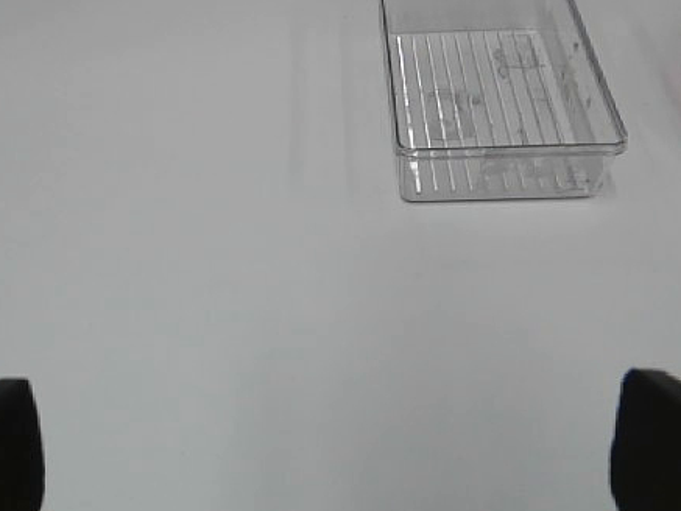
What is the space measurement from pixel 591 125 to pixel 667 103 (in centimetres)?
8.4

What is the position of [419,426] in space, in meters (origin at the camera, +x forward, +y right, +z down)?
(0.383, 0.039, 0.084)

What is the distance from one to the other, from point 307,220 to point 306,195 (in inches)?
0.81

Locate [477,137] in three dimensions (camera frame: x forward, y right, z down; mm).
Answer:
(512, 91, -79)

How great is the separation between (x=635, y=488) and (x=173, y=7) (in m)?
0.566

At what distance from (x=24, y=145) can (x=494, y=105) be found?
0.319 meters

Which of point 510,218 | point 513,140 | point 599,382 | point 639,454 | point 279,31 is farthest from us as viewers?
point 279,31

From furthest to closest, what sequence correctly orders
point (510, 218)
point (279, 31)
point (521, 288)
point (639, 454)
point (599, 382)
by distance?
1. point (279, 31)
2. point (510, 218)
3. point (521, 288)
4. point (599, 382)
5. point (639, 454)

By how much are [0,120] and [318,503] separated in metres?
0.343

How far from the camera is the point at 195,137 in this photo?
1.673ft

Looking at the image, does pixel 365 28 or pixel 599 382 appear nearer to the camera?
pixel 599 382

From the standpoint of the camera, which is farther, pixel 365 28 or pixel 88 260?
pixel 365 28

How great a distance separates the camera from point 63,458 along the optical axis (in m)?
0.372

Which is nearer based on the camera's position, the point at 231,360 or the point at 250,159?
the point at 231,360

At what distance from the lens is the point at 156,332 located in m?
0.415

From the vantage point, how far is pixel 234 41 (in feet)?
1.890

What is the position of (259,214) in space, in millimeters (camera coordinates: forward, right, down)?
(469, -50, -25)

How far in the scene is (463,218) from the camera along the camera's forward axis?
1.535 feet

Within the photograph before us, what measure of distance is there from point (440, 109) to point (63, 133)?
0.257 meters

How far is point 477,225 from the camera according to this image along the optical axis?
18.33 inches

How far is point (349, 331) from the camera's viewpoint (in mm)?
417

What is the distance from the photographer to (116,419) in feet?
1.260

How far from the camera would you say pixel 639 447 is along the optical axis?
0.376 ft
